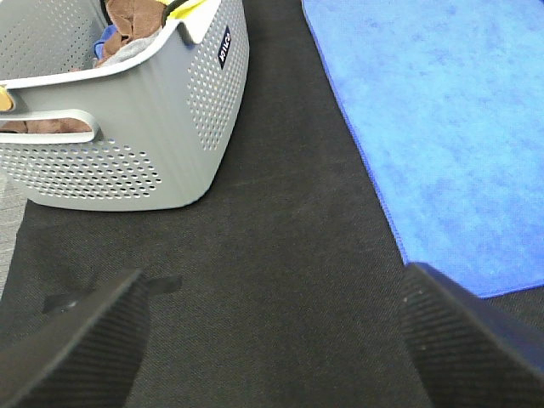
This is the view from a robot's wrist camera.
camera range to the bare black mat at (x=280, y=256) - 403 mm.
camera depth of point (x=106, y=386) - 94 mm.
